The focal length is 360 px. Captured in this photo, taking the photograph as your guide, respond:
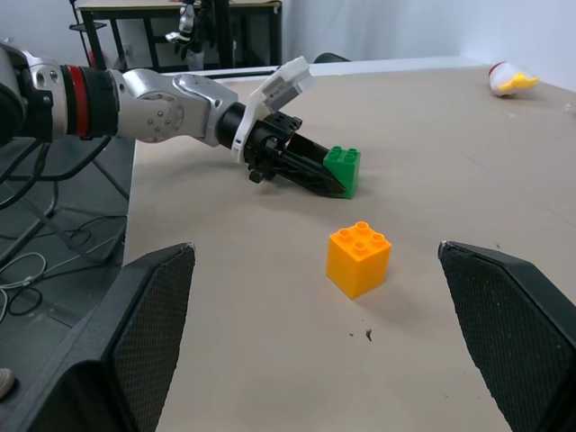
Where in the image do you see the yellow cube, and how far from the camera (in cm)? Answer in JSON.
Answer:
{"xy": [358, 259], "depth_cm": 22.5}

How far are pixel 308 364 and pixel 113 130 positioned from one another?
257 millimetres

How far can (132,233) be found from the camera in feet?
1.008

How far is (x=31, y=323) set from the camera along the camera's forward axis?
1.134 m

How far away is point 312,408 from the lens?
0.183m

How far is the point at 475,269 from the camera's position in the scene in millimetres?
82

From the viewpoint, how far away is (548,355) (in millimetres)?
62

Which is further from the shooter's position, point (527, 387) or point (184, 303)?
point (184, 303)

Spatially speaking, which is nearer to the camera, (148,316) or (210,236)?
(148,316)

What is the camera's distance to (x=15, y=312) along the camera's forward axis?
3.832 ft

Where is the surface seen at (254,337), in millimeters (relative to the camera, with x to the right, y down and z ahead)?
(-19, 74, 219)

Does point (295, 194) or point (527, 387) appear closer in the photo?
point (527, 387)

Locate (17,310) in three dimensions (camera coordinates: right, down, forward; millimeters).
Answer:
(-892, 315, 1178)

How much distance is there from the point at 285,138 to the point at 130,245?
0.165 m

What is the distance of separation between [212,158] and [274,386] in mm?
290

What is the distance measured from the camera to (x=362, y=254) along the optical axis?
22.8 cm

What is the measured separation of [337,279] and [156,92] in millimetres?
226

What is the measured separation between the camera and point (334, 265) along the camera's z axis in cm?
24.9
